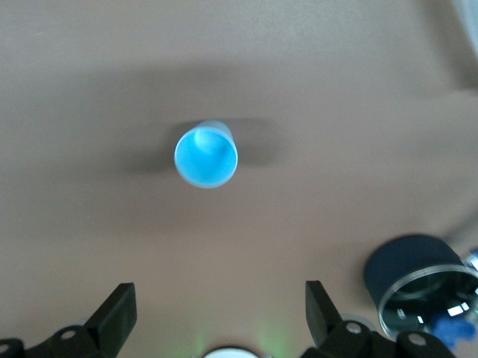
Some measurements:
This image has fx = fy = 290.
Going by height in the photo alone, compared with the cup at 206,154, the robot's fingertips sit lower.
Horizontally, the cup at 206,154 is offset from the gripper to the left.
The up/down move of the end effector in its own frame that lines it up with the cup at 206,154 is 2.6 inches up.
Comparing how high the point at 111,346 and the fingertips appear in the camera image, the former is lower.
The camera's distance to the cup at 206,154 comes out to 16.8 inches.
